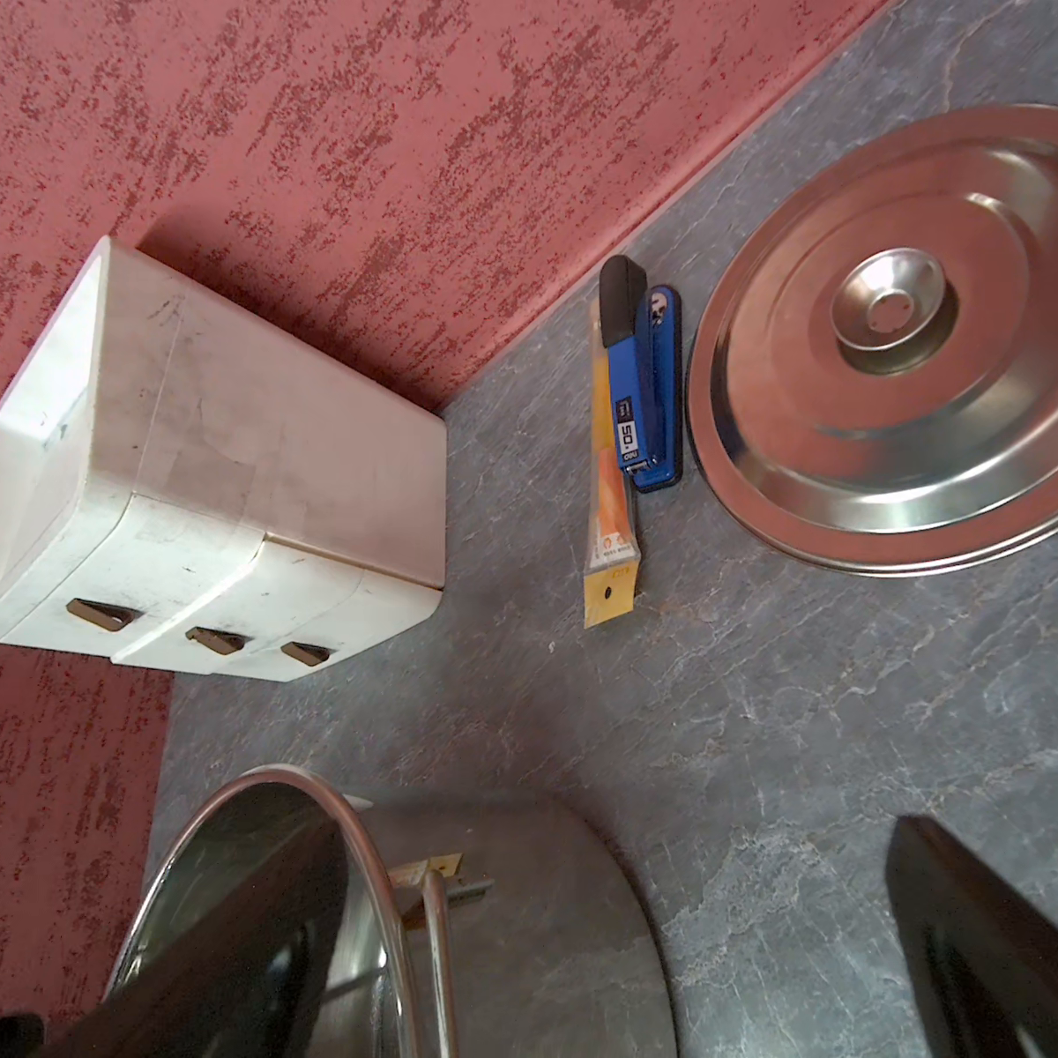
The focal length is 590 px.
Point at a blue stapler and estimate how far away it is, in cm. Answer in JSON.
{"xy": [638, 314], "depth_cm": 40.3}
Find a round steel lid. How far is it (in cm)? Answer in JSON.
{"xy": [956, 346], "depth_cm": 30.0}
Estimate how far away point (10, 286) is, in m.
0.45
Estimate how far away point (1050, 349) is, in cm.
27.6
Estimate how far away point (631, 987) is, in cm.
28.9
